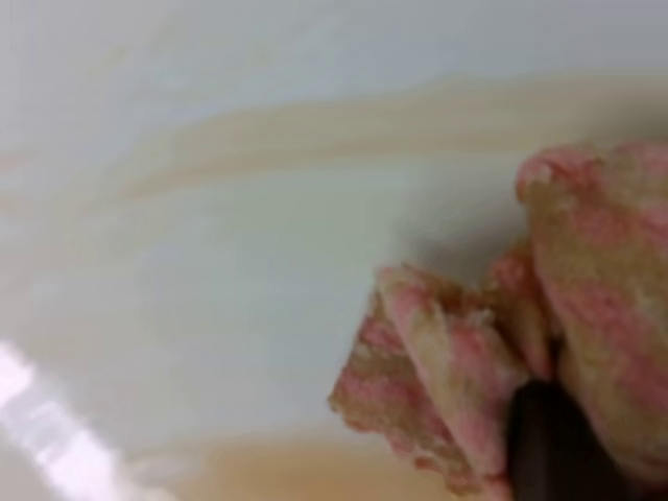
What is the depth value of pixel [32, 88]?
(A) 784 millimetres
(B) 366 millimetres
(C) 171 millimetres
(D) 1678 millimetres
C
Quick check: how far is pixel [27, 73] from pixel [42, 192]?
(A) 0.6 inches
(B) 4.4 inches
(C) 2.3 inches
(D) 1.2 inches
D
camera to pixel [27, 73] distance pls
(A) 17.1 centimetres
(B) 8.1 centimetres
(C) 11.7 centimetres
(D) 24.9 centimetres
A
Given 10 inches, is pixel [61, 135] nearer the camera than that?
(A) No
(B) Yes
B
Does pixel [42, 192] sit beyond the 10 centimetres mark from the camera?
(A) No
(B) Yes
B
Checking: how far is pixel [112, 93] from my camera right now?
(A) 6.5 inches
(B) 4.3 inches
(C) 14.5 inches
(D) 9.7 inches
A
